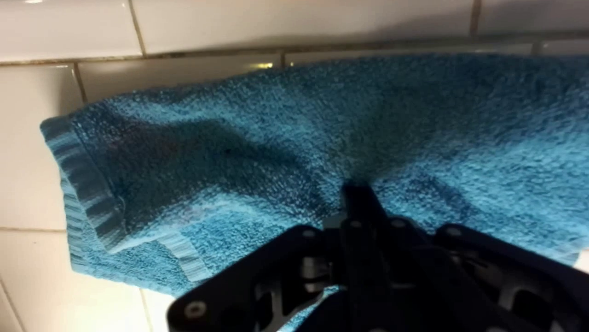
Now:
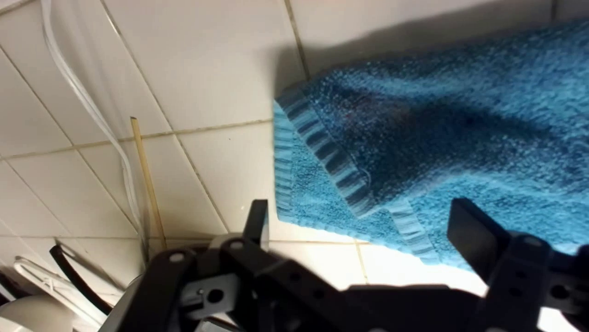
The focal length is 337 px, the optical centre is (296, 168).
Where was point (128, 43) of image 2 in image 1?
out of view
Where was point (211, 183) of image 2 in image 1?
[13, 283]
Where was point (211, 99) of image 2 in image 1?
[21, 203]
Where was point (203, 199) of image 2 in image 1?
[1, 299]
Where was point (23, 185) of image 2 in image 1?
out of view
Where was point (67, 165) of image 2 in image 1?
out of view
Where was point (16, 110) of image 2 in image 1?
out of view
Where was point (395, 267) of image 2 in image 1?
out of view
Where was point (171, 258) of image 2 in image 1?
on the gripper
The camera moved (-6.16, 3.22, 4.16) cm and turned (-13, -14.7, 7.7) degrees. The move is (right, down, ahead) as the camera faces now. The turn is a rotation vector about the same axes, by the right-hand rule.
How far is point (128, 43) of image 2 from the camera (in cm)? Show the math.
Same point in image 1: out of view, so can't triangulate
Estimated depth ≈ 21.3 cm
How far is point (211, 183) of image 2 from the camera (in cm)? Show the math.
Same point in image 1: (13, 283)
Lens distortion: small
With the camera's turn undone = (13, 283) rotated by (13, 14.7, -7.7) degrees = (156, 216)
Parallax in x = 156 - 211 = -55 px
Pixels from centre = 156 - 296 = -140 px
Depth = (focal length * move right - pixels from centre * move ahead) / parallax = (337 * (-6.16) - (-140) * 4.16) / (-55) = (-2075.92 - (-582.4)) / (-55) = -1493.52 / (-55) = 27.2 cm
